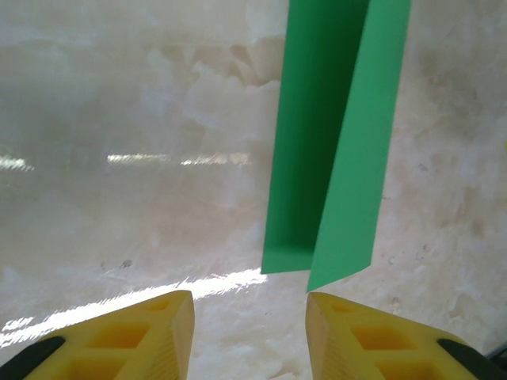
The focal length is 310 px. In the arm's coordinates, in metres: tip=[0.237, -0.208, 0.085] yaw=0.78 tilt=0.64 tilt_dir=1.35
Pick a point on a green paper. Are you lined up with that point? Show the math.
Green paper: pixel (344, 45)
Going straight down, the gripper lands at: (171, 244)
Gap right in the picture ~ 0.112 m
Gap up in the picture ~ 0.114 m
Picture right, in the arm's axes = (cos(yaw), sin(yaw)) = (cos(0.78), sin(0.78)) = (0.711, 0.703)
Picture up, in the arm's axes = (-sin(yaw), cos(yaw)) = (-0.703, 0.711)
Move = gap right * picture right + gap up * picture up = 0.112 * (0.711, 0.703) + 0.114 * (-0.703, 0.711) = (-0.001, 0.160) m
Goal = tip + move = (0.237, -0.208) + (-0.001, 0.160) = (0.236, -0.048) m
Distance to move = sqrt((-0.001)**2 + 0.160**2) = 0.160 m
Lined up (within 0.02 m)? 0.160 >= 0.02, so no
